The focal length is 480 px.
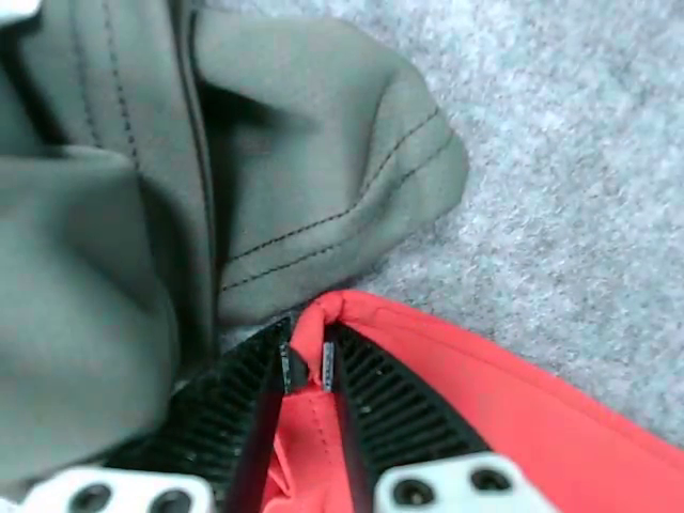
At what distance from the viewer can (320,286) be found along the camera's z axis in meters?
0.108

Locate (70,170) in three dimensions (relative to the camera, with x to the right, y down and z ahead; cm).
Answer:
(-3.4, -1.0, 6.3)

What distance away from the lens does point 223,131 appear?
0.095 m

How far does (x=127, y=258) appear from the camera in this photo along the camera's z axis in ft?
0.236

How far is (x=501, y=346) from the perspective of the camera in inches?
4.93

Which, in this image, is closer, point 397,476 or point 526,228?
point 397,476

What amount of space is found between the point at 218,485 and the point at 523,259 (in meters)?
0.085

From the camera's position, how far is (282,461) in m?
0.128

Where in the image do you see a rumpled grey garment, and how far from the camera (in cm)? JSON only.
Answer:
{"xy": [108, 214], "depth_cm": 6.8}

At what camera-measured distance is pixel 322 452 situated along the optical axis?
0.422 ft

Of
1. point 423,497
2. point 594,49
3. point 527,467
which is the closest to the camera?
point 423,497

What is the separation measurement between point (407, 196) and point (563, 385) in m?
0.069

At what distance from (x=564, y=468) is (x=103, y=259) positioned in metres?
0.128

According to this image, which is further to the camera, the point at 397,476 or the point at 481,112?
the point at 481,112

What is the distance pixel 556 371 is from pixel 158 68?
117mm

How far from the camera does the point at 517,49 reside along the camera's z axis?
10.6 centimetres

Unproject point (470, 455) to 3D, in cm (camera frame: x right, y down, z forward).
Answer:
(2.4, 3.4, 8.2)

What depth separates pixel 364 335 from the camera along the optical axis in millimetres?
122
